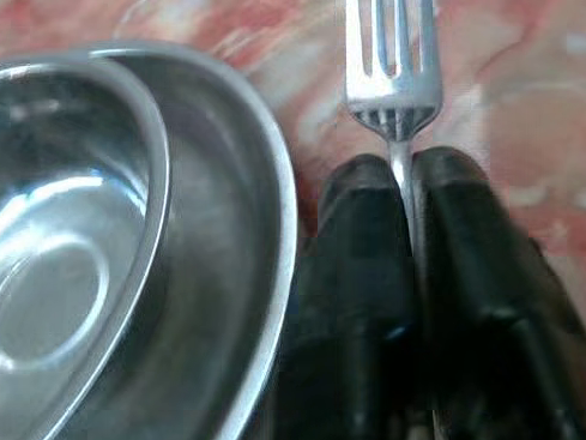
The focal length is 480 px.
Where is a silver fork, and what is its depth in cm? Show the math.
Location: (397, 103)
Opposite edges: (346, 96), (441, 96)
Span in the image = 441 − 346 = 95 px
True span ≈ 2.3 cm
Distance = focal length × true span / span in the image = 480 × 2.3 / 95 = 11.6 cm
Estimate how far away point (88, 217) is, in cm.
17.2
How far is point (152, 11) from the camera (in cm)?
26.7
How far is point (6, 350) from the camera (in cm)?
15.8
